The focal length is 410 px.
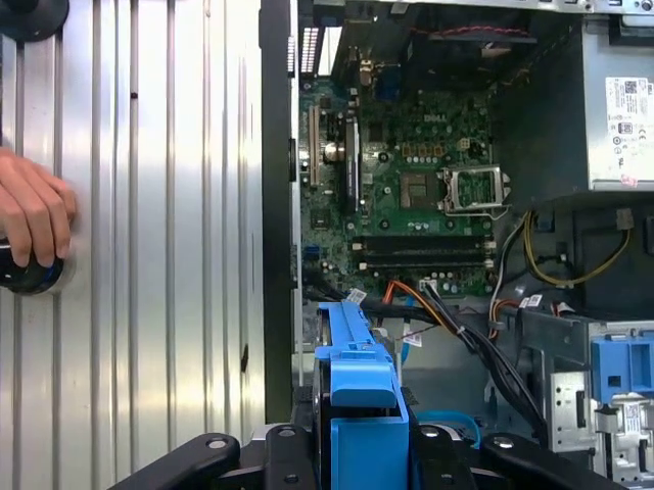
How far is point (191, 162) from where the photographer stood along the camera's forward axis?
17.75 inches

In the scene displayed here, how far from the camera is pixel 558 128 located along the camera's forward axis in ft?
1.170

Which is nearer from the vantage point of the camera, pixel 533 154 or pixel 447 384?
pixel 533 154

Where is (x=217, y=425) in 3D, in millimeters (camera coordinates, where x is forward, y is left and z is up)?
(441, 119, -191)

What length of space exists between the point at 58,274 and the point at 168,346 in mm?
133

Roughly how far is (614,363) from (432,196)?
23.2 cm

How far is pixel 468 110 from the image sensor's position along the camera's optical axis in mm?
462

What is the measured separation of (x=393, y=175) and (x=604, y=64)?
0.208 m

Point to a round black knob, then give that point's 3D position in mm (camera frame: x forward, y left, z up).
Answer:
(31, 277), at (391, 287, -26)

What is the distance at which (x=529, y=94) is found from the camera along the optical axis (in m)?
0.397

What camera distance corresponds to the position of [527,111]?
40.2cm

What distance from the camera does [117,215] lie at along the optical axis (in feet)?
1.448

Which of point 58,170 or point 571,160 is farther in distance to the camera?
point 58,170

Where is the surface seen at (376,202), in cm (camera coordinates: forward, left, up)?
(45.0, -5.7, 5.4)

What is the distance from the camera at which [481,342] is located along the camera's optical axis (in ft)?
1.278

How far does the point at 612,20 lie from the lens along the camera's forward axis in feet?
1.064

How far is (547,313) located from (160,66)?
1.565 ft

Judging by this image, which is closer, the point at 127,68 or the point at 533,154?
the point at 533,154
